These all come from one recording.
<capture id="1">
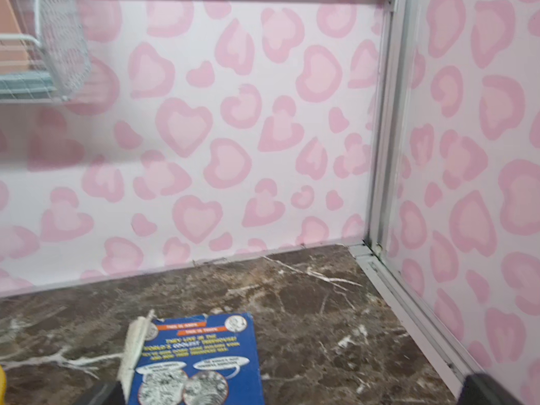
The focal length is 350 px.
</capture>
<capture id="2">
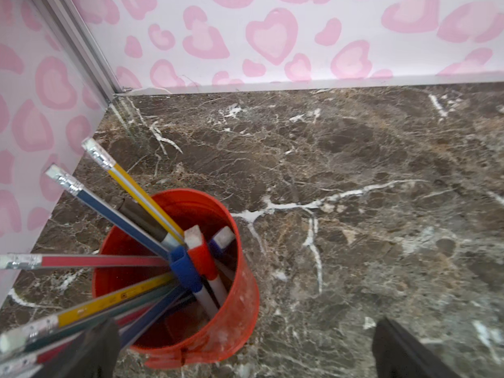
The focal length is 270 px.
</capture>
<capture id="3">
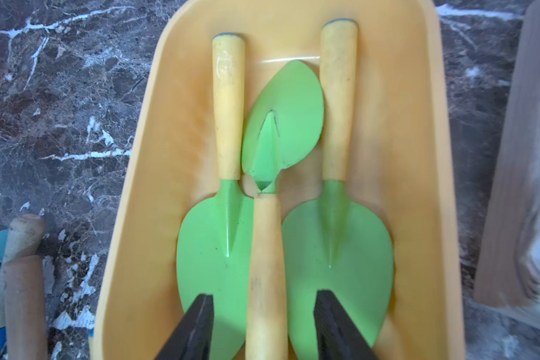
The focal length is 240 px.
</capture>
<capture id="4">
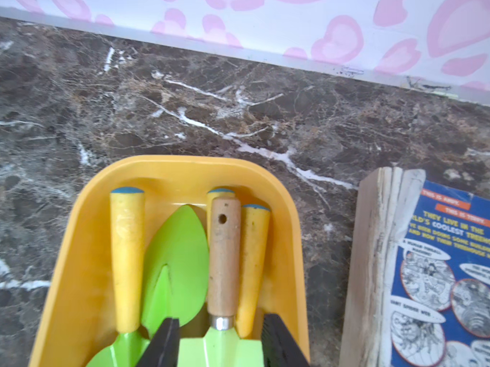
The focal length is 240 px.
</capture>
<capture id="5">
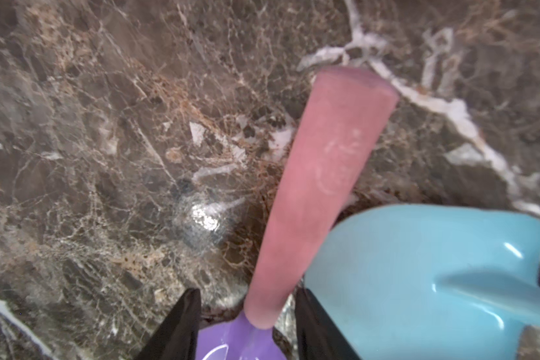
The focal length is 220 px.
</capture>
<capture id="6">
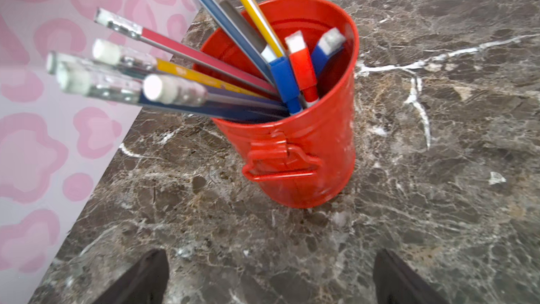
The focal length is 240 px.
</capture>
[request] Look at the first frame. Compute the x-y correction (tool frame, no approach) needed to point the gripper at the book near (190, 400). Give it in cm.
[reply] 8.2 cm left and 18.3 cm down
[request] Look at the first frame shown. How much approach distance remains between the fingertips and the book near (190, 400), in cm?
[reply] approx. 12.8 cm
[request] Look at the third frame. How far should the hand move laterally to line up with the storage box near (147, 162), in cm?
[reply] 7.1 cm left
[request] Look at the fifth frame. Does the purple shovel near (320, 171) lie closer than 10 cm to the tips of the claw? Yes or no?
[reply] yes
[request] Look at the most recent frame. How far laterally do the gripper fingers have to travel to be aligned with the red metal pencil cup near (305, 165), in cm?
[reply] 2.0 cm right
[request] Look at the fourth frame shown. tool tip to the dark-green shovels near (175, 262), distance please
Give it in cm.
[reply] approx. 10.7 cm
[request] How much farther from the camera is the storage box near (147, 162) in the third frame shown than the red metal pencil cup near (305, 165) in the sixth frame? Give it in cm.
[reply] 2.1 cm
